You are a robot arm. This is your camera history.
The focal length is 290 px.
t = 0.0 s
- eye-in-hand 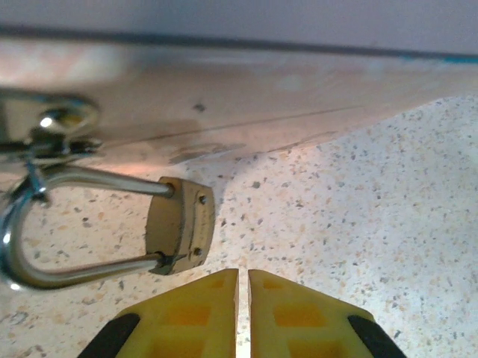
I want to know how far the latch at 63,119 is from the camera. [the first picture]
3.7cm

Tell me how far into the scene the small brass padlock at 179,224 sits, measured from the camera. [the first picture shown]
8.7cm

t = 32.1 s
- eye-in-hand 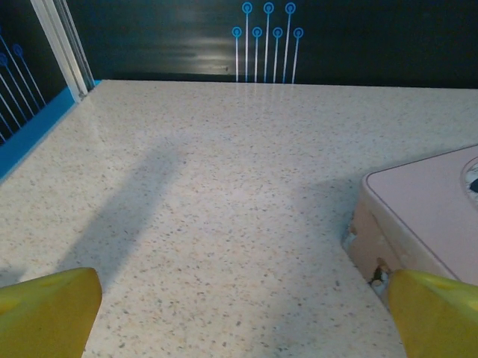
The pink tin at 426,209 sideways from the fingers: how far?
13.4cm to the right

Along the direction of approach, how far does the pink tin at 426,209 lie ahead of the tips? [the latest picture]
11.3cm

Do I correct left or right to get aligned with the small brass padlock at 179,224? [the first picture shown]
left

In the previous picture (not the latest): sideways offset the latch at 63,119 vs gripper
2.3cm to the left

